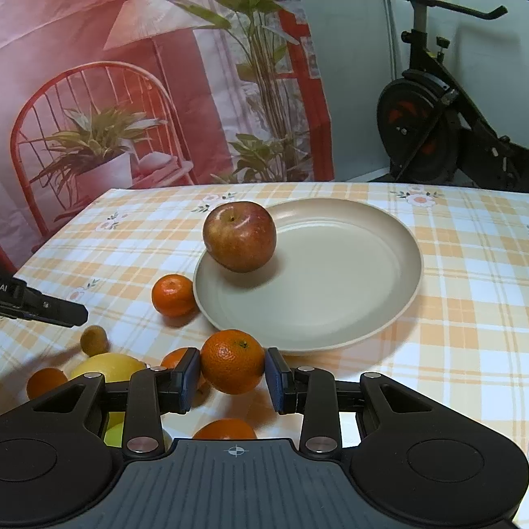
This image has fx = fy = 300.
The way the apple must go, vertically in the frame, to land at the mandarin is down.
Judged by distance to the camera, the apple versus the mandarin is farther.
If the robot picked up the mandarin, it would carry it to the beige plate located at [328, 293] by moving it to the right in the frame.
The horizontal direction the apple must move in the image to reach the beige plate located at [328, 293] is right.
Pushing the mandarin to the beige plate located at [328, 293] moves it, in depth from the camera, farther
